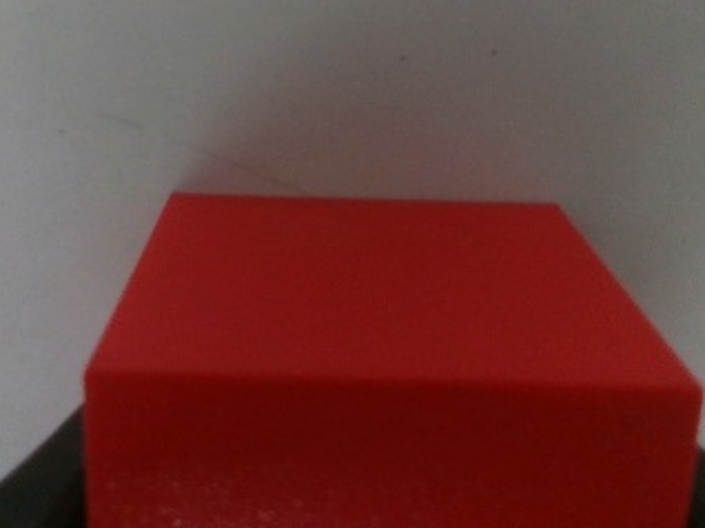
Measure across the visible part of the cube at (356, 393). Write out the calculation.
Actual size ≈ 5.0 cm
Endpoints: (87, 393), (699, 393)
Size in the image = 699 − 87 = 612 px
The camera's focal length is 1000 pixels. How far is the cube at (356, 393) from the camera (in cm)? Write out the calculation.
Distance from the camera = focal length × actual size / size in the image = 1000 × 5.0 / 612 = 8.2 cm
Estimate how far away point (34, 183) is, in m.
0.122
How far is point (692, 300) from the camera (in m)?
0.125
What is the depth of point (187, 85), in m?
0.119
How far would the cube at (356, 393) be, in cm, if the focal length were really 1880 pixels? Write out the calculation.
Distance from the camera = focal length × actual size / size in the image = 1880 × 5.0 / 612 = 15.4 cm
